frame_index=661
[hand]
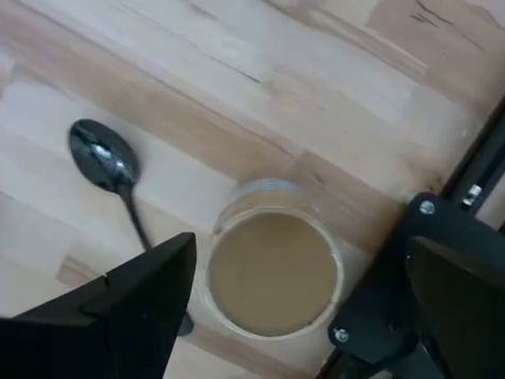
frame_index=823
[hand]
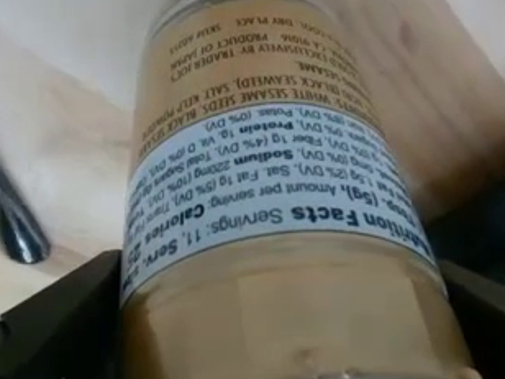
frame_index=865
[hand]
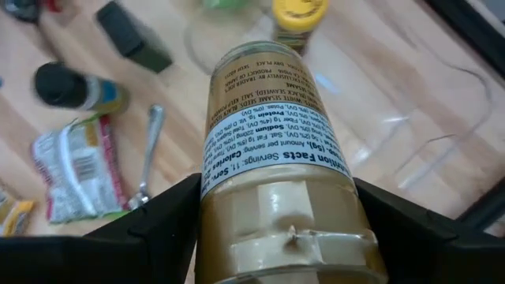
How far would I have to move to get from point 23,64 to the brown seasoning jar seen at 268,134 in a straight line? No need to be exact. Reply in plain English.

About 18 in apart.

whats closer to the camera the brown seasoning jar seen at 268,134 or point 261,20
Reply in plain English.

The brown seasoning jar seen at 268,134 is nearer.

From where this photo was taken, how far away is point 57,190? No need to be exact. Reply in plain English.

Estimated at 13 in.

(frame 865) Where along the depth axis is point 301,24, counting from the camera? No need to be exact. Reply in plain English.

Approximately 9 in.

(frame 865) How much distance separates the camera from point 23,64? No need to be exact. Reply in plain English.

Around 14 in.

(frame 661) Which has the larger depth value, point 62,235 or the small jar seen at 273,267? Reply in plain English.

I think point 62,235.

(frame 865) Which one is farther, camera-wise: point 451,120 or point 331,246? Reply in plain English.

Point 451,120 is more distant.

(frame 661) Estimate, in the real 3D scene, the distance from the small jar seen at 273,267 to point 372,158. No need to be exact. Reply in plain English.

They're about 5 in apart.

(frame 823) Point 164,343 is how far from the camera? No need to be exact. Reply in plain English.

3 in or so.

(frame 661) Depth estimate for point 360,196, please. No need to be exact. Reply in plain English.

9 in from the camera.

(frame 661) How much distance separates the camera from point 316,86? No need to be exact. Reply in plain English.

Somewhere near 9 in.

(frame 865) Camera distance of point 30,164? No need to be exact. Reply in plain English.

I'd estimate 14 in.

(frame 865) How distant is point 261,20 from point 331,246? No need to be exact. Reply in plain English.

Just about 13 in.

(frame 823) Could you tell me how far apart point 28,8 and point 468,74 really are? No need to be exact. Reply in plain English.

Best guess: 5 in.

